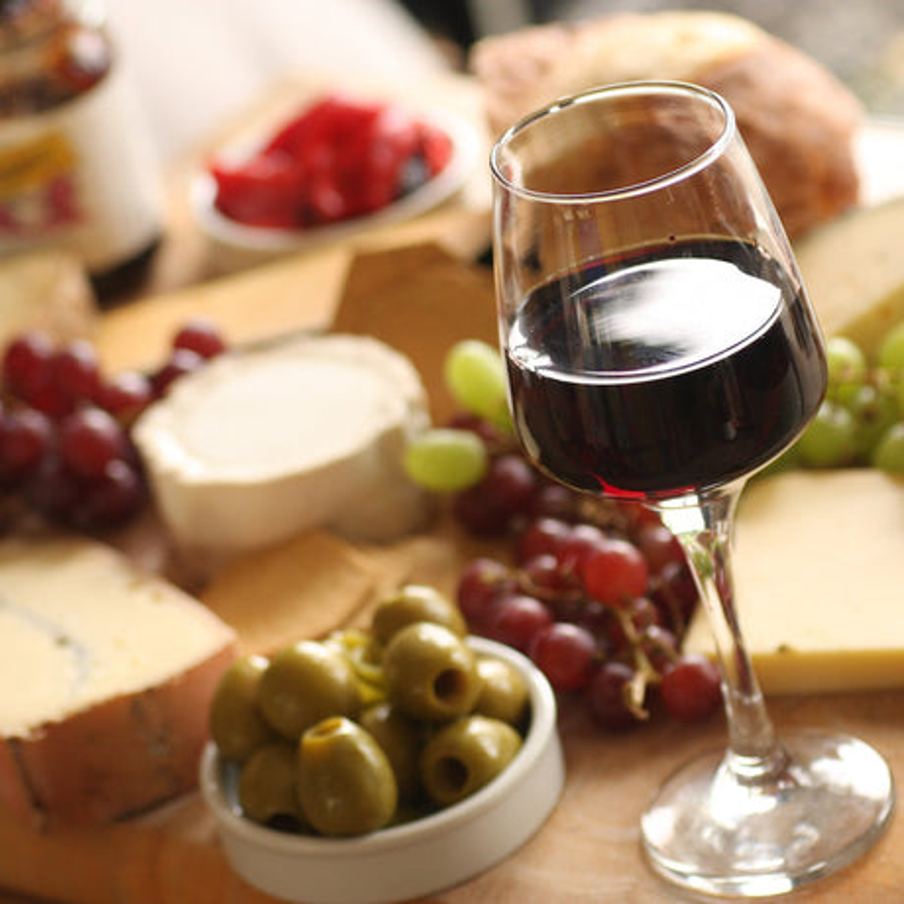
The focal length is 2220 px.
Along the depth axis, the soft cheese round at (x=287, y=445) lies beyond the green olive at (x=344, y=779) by 14.1 centimeters.
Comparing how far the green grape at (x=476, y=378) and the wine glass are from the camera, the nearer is the wine glass.
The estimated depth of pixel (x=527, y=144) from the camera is 49.0 centimeters.
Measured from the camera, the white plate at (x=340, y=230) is 81.8 centimeters away.
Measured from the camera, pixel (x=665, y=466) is 47.5 centimeters away.
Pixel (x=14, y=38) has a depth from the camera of 78.5 centimeters.
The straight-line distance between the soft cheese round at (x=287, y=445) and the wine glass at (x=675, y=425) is 20.2 centimeters.
